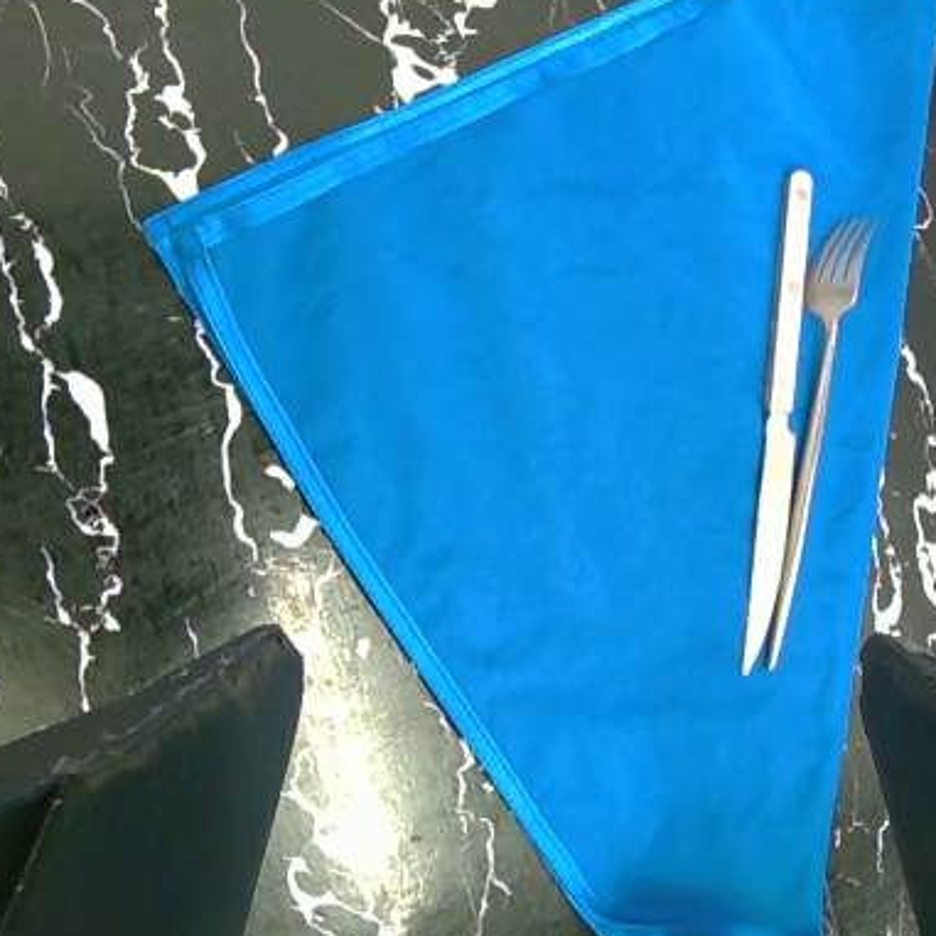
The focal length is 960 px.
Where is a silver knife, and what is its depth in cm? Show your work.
Location: (777, 475)
Endpoints: (760, 653), (804, 171)
Size in the image = √((804 - 760)² + (653 - 171)²) = 484 px
Real size ≈ 22.8 cm
Depth = focal length × real size / size in the image = 960 × 22.8 / 484 = 45.2 cm
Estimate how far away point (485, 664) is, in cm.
37.1
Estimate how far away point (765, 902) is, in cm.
43.2
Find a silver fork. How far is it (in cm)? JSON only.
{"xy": [836, 271], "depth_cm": 45.0}
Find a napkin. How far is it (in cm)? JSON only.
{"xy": [487, 308], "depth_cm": 37.7}
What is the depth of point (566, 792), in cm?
38.6
